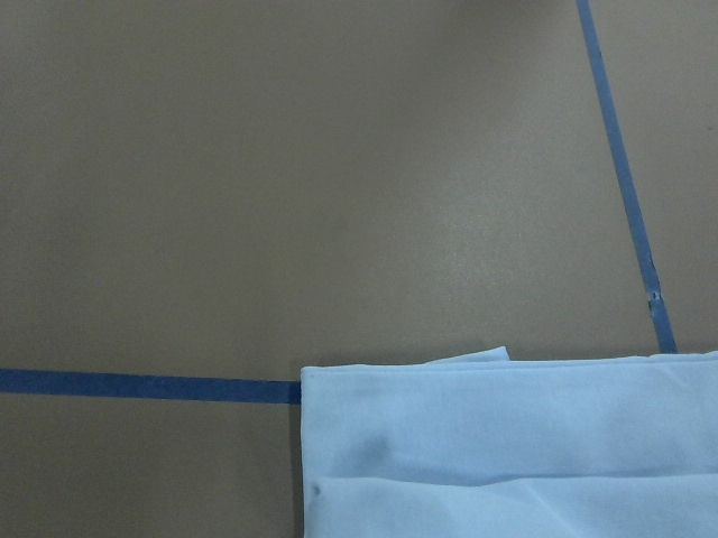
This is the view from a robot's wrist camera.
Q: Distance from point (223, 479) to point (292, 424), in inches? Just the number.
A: 1.4
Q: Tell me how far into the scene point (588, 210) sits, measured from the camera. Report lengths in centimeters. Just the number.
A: 30.3
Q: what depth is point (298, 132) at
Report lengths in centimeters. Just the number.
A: 29.4
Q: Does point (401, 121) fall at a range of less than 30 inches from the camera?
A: yep
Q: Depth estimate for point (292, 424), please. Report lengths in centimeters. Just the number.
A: 22.8
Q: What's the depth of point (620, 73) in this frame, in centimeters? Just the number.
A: 35.5
